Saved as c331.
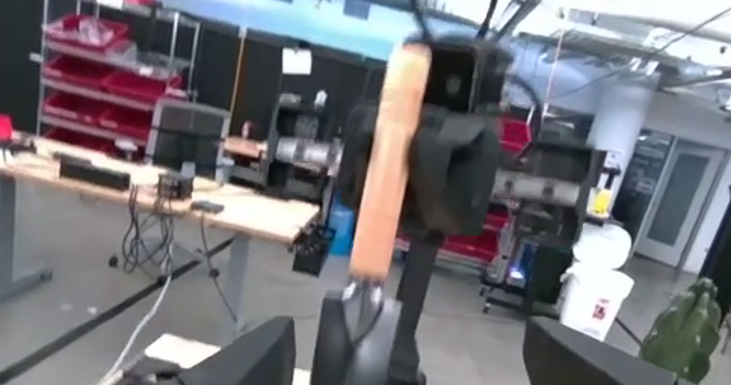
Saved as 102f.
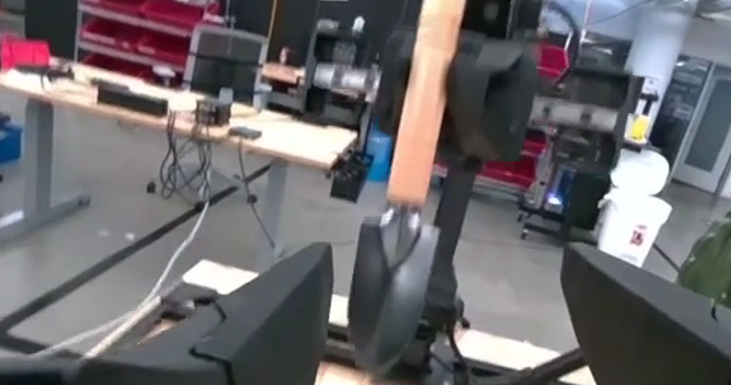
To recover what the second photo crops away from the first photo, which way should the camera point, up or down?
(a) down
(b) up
b
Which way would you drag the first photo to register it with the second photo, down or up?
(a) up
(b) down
a
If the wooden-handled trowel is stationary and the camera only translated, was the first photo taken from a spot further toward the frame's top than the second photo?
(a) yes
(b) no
a
